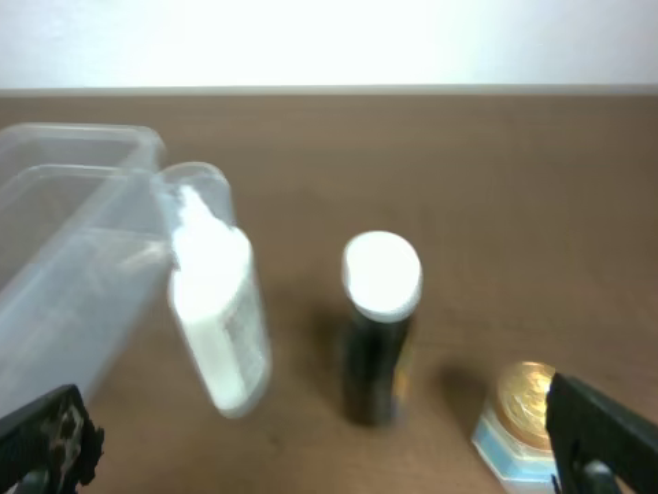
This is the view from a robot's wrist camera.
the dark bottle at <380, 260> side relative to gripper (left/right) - right
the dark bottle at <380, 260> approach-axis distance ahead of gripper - 9.7 centimetres
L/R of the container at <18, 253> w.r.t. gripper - left
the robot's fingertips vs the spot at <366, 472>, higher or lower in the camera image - higher
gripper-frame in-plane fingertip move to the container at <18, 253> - 22.4 centimetres left; 8.0 centimetres down
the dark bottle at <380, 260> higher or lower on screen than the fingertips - higher
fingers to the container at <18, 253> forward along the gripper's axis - 24.3 centimetres
